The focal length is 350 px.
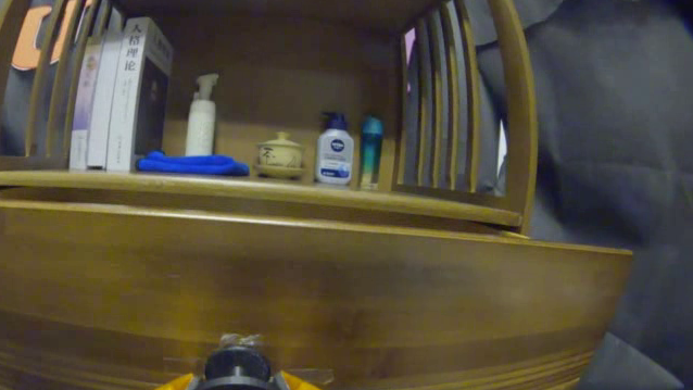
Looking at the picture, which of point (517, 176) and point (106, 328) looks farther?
point (517, 176)

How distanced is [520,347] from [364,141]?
0.510 m

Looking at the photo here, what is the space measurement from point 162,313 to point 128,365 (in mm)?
36

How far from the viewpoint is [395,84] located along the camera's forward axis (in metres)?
0.651

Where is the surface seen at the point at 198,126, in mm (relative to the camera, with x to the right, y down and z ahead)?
(-233, -135, 527)

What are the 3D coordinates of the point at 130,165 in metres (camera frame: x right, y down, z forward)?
(-0.284, -0.054, 0.406)

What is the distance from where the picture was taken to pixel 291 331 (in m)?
0.132

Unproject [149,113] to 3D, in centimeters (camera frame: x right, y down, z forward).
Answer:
(-28.9, -15.5, 46.3)

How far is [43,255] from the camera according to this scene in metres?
0.099

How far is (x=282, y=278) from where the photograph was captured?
0.423ft

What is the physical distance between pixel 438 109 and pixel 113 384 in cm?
52.6

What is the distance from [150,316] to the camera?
0.373ft

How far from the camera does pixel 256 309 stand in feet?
0.415

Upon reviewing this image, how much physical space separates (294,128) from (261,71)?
0.140m

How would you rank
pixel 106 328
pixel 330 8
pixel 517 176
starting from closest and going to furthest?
pixel 106 328, pixel 517 176, pixel 330 8

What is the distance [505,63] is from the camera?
33.9cm

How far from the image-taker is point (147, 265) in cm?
11.3

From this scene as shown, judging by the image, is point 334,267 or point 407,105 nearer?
point 334,267

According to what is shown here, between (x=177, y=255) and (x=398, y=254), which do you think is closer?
(x=177, y=255)

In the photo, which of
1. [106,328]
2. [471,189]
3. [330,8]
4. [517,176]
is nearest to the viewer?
[106,328]

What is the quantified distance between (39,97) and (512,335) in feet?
1.728

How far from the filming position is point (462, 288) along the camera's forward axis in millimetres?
155

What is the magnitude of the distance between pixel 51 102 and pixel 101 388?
433 millimetres
